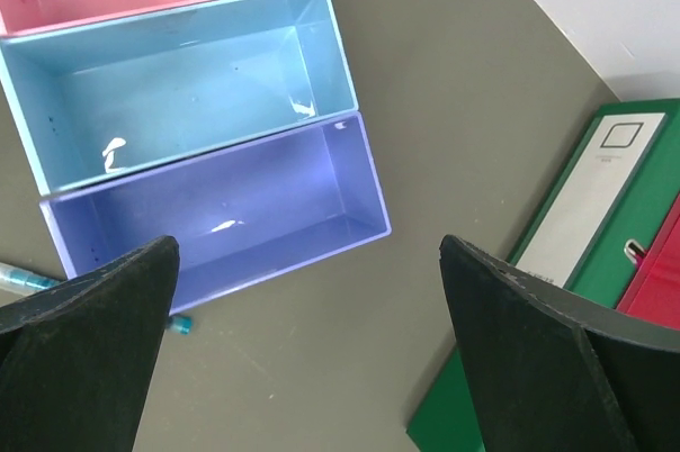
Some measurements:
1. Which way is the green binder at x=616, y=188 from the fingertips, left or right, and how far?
21.7 centimeters to the right
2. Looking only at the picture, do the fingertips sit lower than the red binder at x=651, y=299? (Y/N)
N
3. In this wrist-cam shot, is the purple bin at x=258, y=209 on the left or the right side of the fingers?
left
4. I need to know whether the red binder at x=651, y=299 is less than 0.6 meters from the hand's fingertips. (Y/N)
Y
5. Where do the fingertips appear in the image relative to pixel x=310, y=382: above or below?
above
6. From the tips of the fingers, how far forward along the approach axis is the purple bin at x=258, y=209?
roughly 10.4 centimeters
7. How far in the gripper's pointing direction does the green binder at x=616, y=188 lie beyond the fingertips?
roughly 11.9 centimeters
